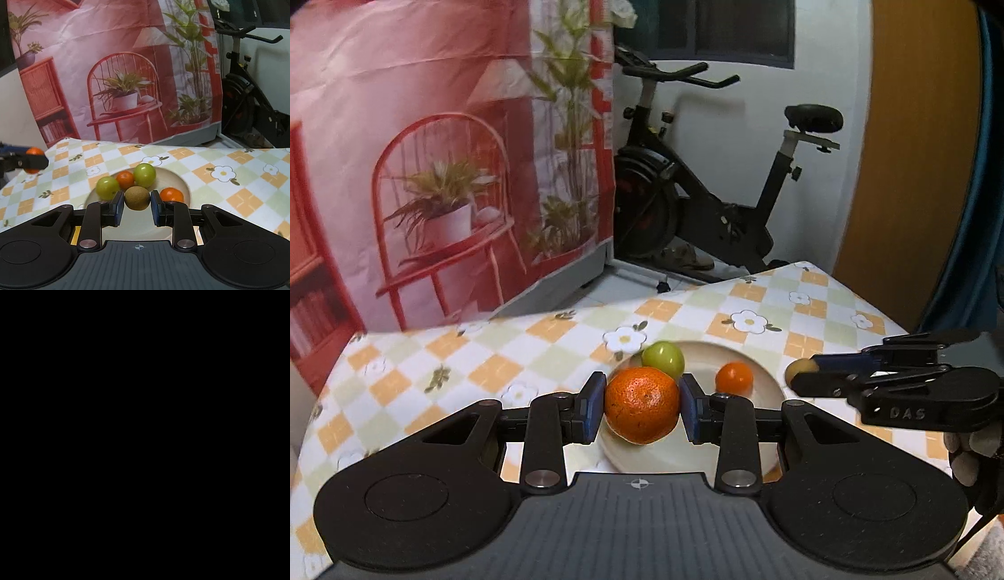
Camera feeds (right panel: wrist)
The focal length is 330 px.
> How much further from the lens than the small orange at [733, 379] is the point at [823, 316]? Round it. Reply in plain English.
Close to 0.13 m.
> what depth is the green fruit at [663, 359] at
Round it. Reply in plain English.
Roughly 0.35 m from the viewpoint.
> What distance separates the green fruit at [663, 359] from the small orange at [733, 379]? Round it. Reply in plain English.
Looks like 0.08 m.
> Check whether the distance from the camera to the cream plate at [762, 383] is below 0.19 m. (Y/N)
N
